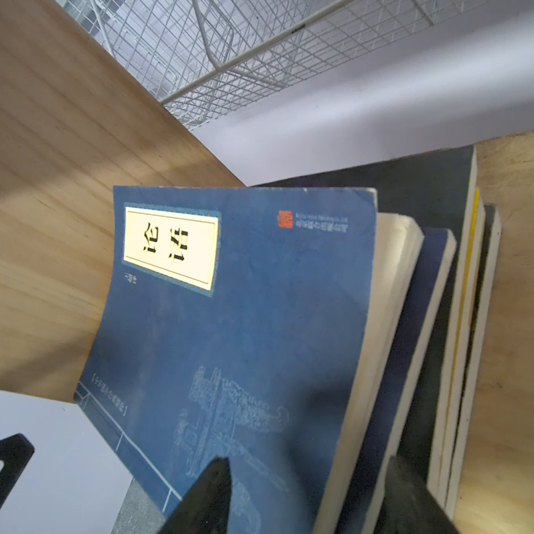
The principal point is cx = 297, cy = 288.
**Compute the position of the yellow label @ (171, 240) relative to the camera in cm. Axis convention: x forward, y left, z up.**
(17.0, 6.9, 2.1)

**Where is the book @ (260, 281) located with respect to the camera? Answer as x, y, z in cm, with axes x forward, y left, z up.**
(12.4, 1.7, 0.1)

